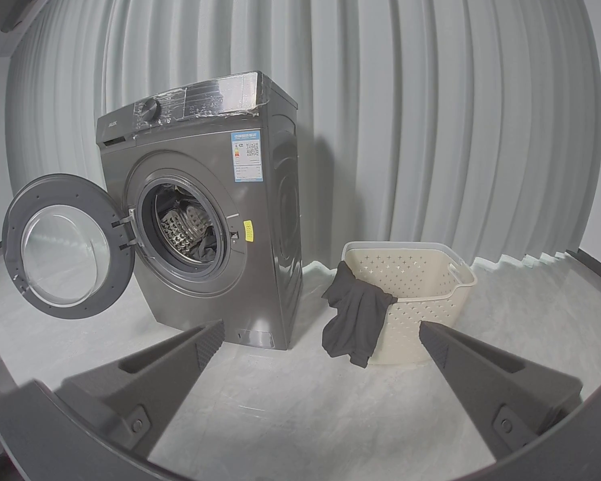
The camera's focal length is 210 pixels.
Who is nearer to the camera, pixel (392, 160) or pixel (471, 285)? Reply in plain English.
Of pixel (471, 285) and pixel (392, 160), the one nearer the lens is pixel (471, 285).
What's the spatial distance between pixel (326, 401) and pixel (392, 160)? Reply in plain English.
The distance of pixel (326, 401) from pixel (392, 160) is about 98.2 centimetres.
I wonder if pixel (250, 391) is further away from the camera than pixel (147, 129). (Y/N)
Y
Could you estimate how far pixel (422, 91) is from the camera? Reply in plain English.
The depth of pixel (422, 91) is 69.4 centimetres.
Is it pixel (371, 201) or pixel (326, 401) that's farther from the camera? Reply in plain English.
Looking at pixel (371, 201) and pixel (326, 401), the one further back is pixel (371, 201).
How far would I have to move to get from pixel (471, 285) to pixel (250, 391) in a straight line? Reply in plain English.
Going straight from pixel (471, 285) to pixel (250, 391) covers 72.3 centimetres.
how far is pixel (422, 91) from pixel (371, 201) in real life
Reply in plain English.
The straight-line distance between pixel (371, 201) and pixel (422, 91) is 58.5 centimetres.
